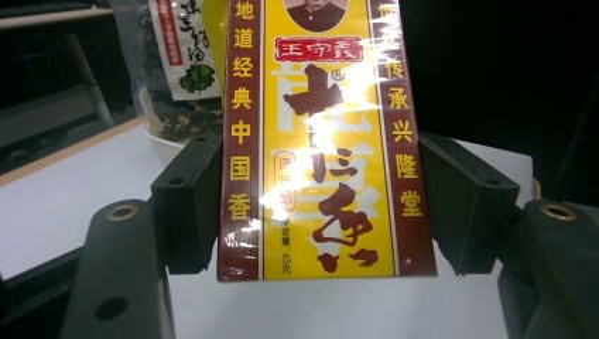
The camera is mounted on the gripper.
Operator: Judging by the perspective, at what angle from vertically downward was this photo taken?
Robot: Roughly 57°.
